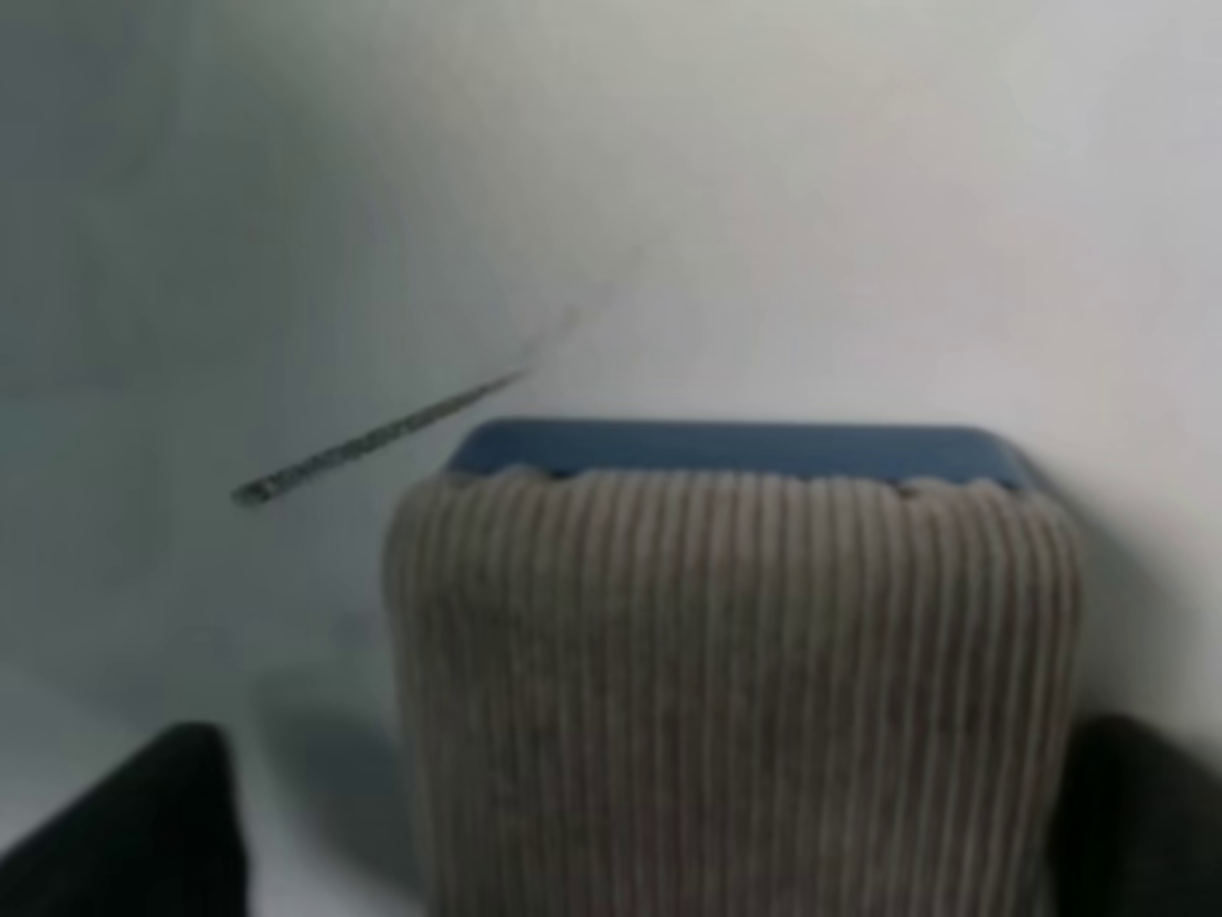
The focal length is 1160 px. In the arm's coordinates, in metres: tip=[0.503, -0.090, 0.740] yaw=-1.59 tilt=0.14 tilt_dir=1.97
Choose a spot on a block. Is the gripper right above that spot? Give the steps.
Block: at (736, 688)
Spot straight below the gripper: (639, 750)
Offset right in the image ≈ 0.009 m
Offset up in the image ≈ 0.021 m
Image right, in the arm's axes = (cos(yaw), sin(yaw)) = (cos(-1.59), sin(-1.59)) = (-0.019, -1.000)
Image up, in the arm's axes = (-sin(yaw), cos(yaw)) = (1.000, -0.019)
Move = offset right · image right + offset up · image up = 0.009 · (-0.019, -1.000) + 0.021 · (1.000, -0.019) = (0.021, -0.009) m
Goal = tip + move = (0.503, -0.090) + (0.021, -0.009) = (0.524, -0.099) m
Length of the move = √(0.021² + (-0.009)²) = 0.023 m
Lined up (within 0.02 m)? 0.023 ≥ 0.02, so no
